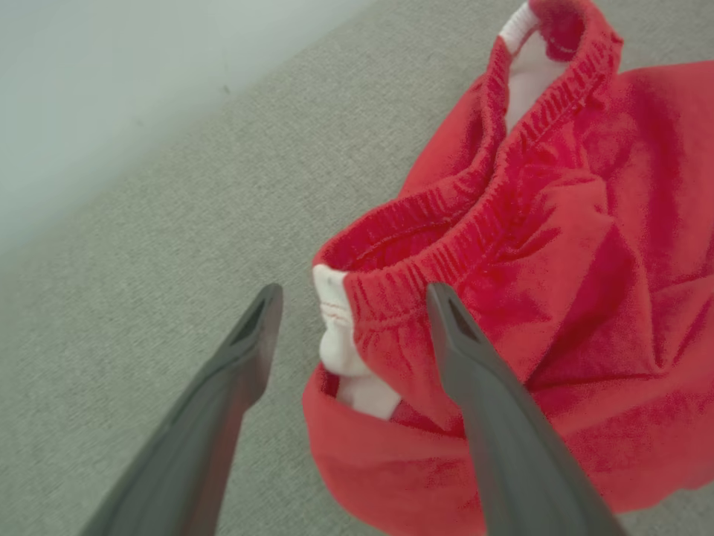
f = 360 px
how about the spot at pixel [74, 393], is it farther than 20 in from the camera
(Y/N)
N
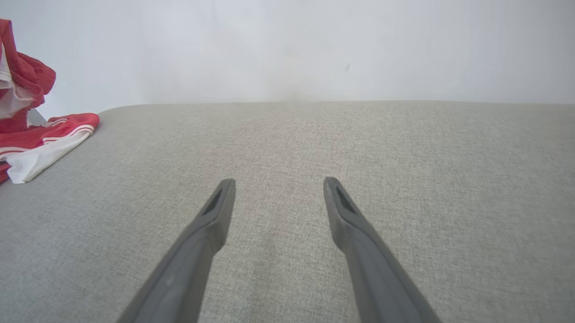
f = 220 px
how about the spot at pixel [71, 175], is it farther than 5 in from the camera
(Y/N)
Y
